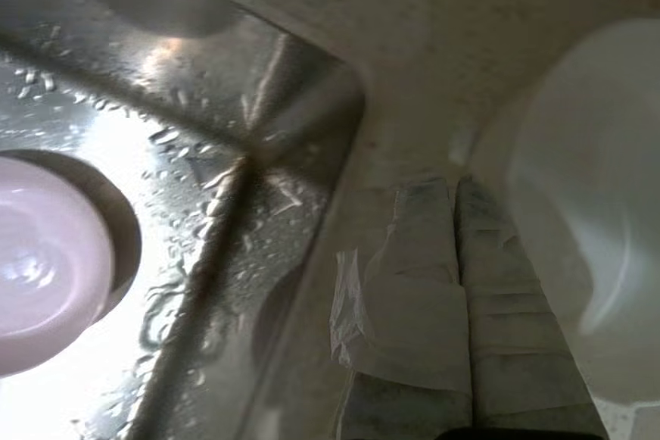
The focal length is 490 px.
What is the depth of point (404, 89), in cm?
17.9
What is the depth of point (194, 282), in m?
0.34
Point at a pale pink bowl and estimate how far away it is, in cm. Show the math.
Location: (7, 266)
Edge pixels: (16, 159), (16, 373)
Span in pixels = 373 − 159 = 214 px
True span ≈ 13.2 cm
Distance from the camera = focal length × true span ÷ span in pixels = 490 × 13.2 ÷ 214 = 30.2 cm
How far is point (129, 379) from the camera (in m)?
0.33
